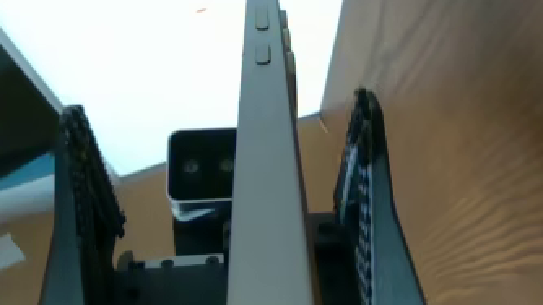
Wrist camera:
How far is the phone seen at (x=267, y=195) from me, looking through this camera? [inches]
About 4.0 in from the camera.
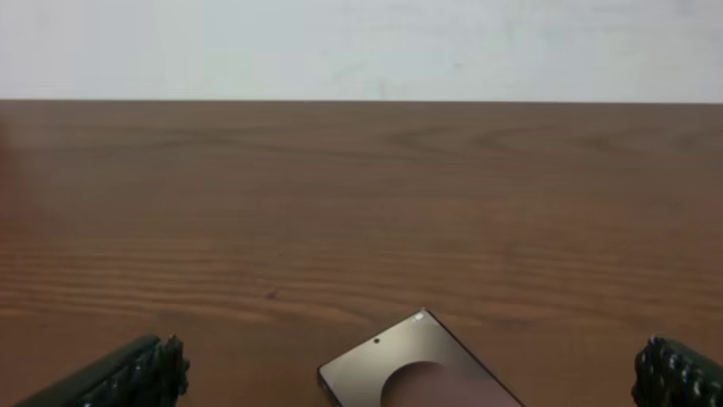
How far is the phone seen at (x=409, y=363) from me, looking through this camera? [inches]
About 11.3 in from the camera.
